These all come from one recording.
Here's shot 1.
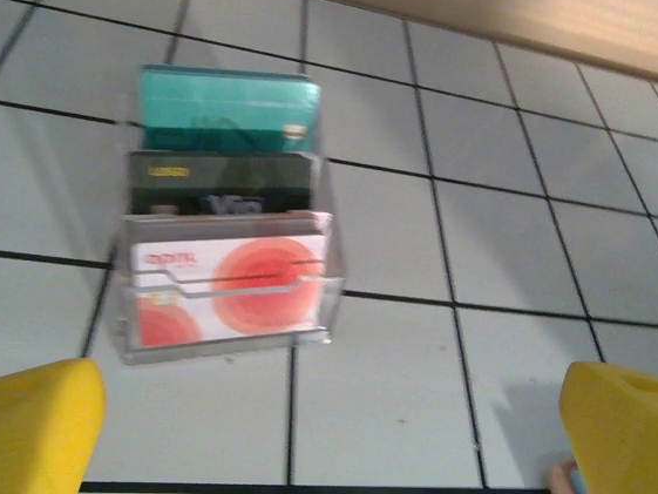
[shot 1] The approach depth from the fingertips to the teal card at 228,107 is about 169 mm.
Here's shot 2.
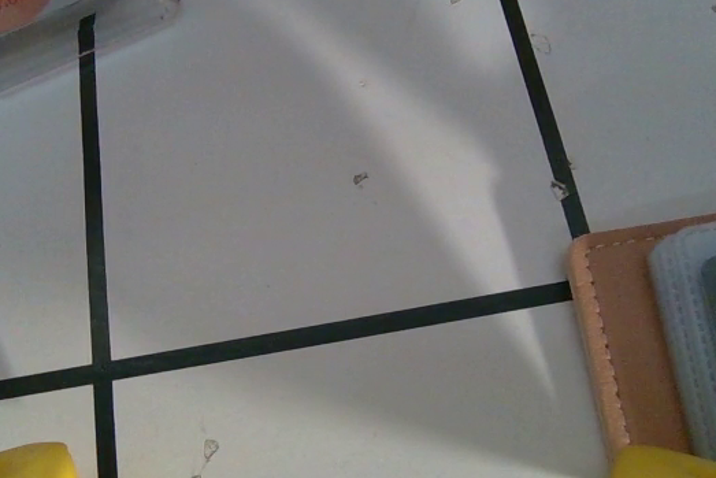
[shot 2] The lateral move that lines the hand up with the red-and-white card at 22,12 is 70 mm to the left.
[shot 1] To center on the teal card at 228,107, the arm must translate left.
